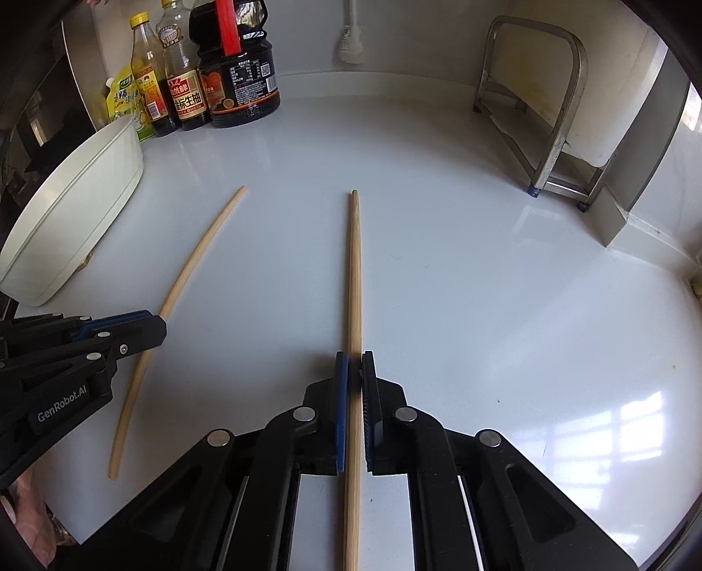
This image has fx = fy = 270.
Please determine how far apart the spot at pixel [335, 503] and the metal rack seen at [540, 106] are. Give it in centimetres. Looks like 33.3 centimetres.
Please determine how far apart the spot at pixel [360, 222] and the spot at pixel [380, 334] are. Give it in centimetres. Looks like 8.0 centimetres.
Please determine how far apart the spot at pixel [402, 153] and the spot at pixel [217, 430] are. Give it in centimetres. Looks like 24.9 centimetres.
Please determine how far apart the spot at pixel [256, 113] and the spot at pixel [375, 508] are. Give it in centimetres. Looks like 40.1 centimetres.
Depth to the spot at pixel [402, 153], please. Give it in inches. Roughly 8.7 inches.
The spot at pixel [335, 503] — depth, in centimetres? The spot at pixel [335, 503] sits about 9.6 centimetres away.
